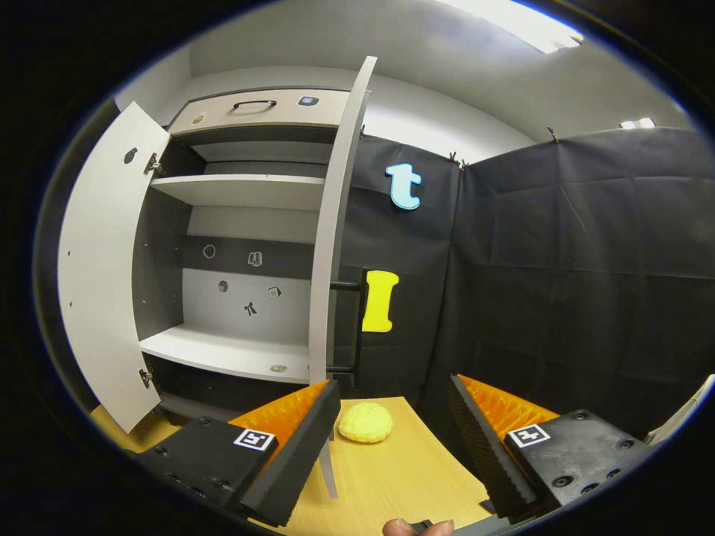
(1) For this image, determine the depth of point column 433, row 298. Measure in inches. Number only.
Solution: 45.6
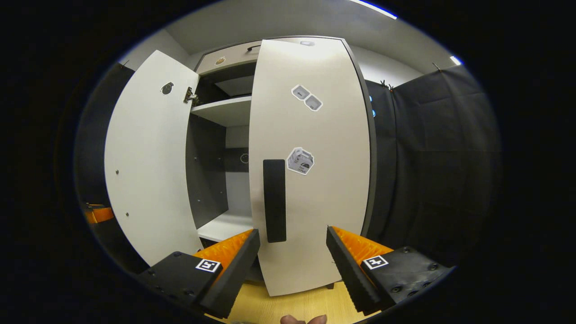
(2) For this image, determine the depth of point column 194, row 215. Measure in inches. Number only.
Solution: 14.3
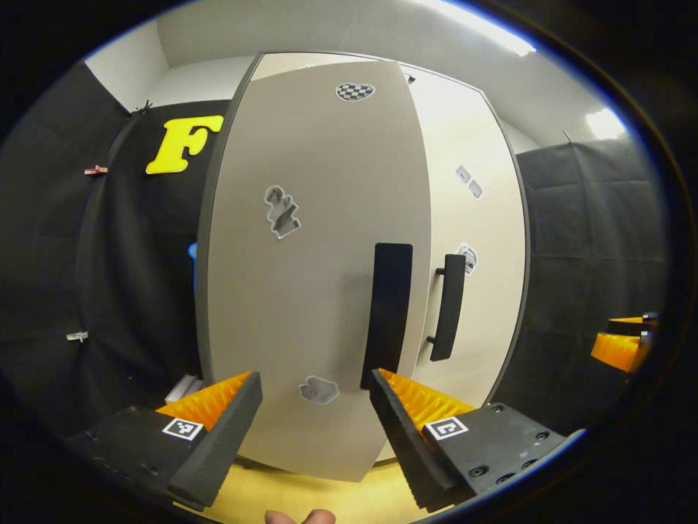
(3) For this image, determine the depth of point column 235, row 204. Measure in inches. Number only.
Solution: 9.6
